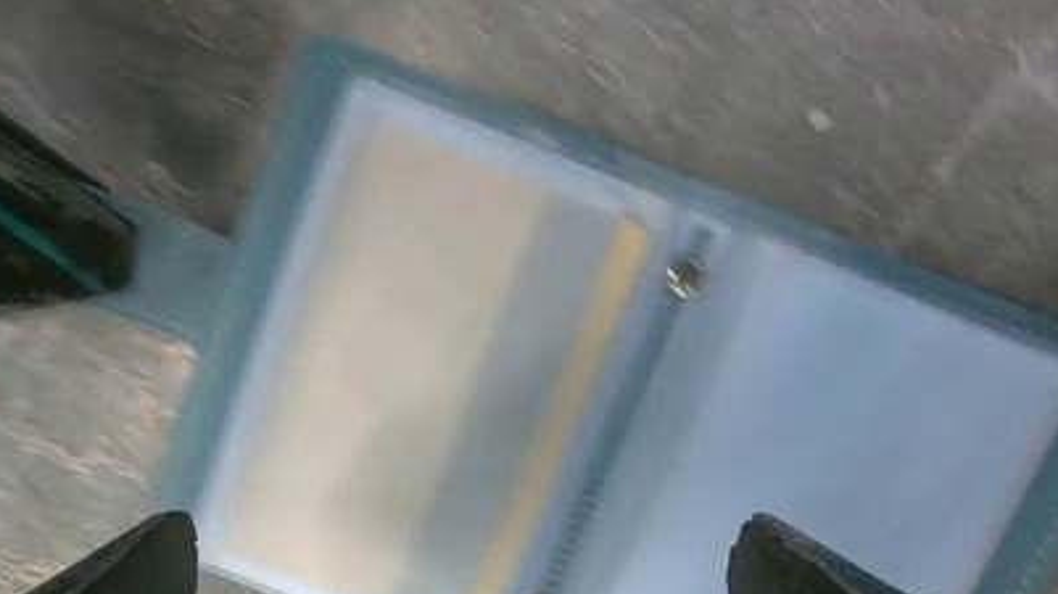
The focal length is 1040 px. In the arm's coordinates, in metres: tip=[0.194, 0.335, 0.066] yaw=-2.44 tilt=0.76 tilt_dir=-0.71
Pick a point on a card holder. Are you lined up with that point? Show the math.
Card holder: at (515, 363)
Where the gripper would land if lowered straight down: (499, 472)
Offset right in the image ≈ 0.004 m
Offset up in the image ≈ 0.022 m
Image right, in the arm's axes = (cos(yaw), sin(yaw)) = (cos(-2.44), sin(-2.44)) = (-0.764, -0.645)
Image up, in the arm's axes = (-sin(yaw), cos(yaw)) = (0.645, -0.764)
Move = offset right × image right + offset up × image up = 0.004 × (-0.764, -0.645) + 0.022 × (0.645, -0.764) = (0.011, -0.019) m
Target = tip + move = (0.194, 0.335) + (0.011, -0.019) = (0.205, 0.316) m
Length of the move = √(0.011² + (-0.019)²) = 0.022 m
Lined up (within 0.02 m)? 0.022 ≥ 0.02, so no
